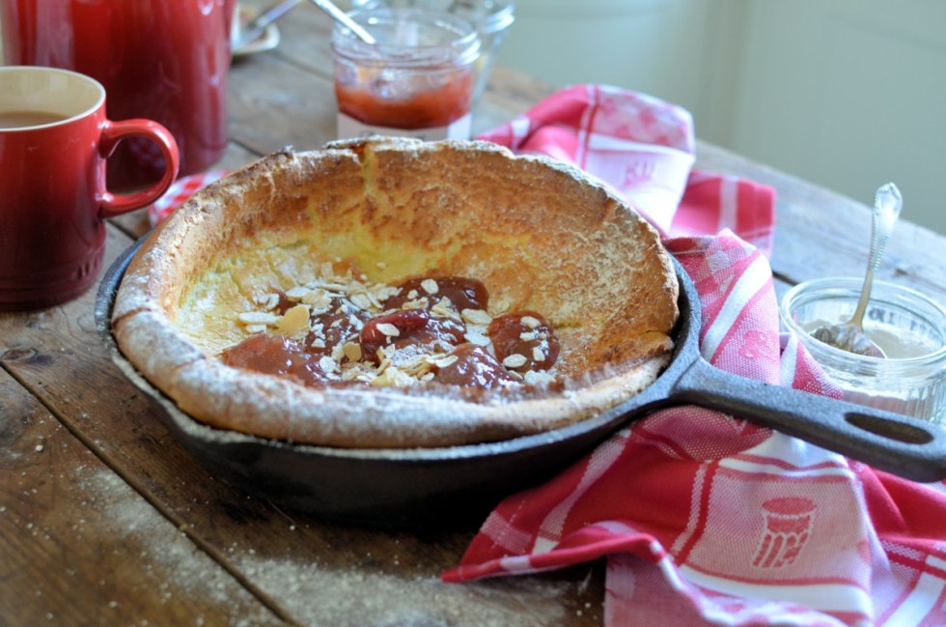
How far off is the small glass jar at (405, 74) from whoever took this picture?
79.1 centimetres
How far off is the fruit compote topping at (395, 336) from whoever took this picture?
62.8 centimetres
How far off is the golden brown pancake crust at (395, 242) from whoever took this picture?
69.4 centimetres
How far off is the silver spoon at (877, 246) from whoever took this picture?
66.8 centimetres
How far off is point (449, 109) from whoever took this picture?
80.9 centimetres
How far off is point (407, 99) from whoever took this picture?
79.6 centimetres
